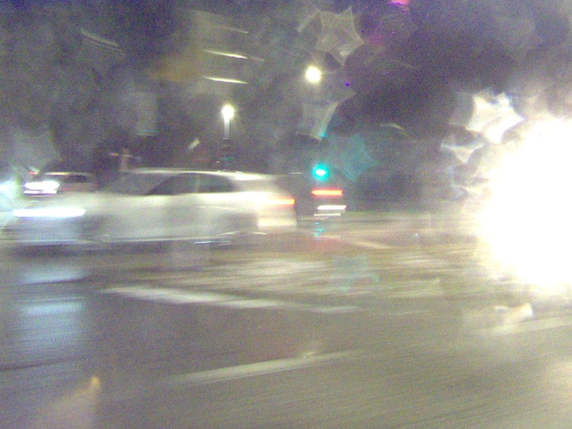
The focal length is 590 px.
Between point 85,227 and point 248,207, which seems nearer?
point 85,227

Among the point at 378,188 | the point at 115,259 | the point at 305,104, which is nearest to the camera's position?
the point at 115,259

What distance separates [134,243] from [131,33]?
141 inches

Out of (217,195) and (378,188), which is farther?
(378,188)

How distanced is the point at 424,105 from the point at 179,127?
53.3 feet

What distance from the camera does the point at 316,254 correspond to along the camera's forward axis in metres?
9.09

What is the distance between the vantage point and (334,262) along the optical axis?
340 inches

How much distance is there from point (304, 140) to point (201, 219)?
31522 mm

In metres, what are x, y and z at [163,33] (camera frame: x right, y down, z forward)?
(-1.70, -2.39, 7.92)

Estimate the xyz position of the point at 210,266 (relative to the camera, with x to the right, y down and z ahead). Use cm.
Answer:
(-103, 67, 806)

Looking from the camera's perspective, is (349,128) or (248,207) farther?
(349,128)

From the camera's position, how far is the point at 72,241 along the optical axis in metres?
9.65

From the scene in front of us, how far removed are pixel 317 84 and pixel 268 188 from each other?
30976 mm

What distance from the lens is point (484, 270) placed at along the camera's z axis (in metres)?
8.22

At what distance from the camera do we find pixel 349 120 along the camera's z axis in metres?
41.3

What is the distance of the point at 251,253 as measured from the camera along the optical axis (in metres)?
8.87

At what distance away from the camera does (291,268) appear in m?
7.99

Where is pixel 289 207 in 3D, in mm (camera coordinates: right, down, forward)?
(65, -125, 11457)

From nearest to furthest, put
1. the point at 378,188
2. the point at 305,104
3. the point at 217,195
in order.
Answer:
the point at 217,195 < the point at 305,104 < the point at 378,188

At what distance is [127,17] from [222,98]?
1.73 metres

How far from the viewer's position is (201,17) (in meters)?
7.60

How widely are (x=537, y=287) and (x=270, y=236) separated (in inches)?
213

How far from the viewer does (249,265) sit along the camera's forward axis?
8.19m
